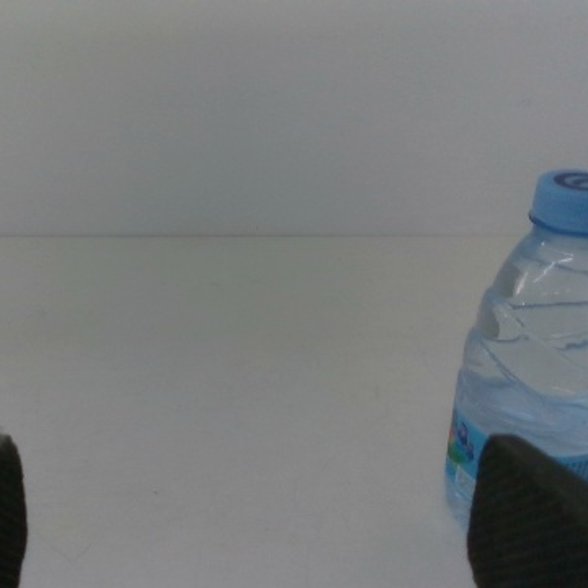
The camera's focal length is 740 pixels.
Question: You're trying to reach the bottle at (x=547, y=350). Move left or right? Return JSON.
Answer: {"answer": "right"}

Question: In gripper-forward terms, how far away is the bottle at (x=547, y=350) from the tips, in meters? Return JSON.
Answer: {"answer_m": 0.145}

